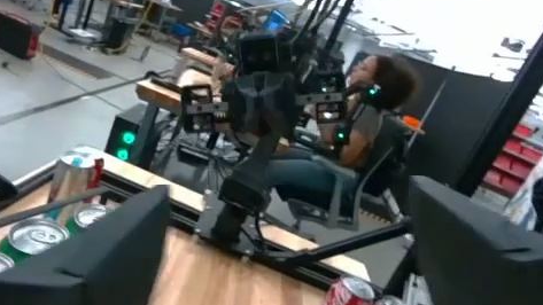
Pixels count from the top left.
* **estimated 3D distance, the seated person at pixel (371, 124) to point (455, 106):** 2.58 metres.
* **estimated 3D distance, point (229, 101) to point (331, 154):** 1.67 metres.
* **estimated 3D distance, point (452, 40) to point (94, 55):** 4.71 metres.
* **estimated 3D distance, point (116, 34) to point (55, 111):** 2.45 metres.
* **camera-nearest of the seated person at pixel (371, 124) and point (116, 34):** The seated person at pixel (371, 124).
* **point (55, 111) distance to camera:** 3.09 metres.
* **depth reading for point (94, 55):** 4.98 metres.
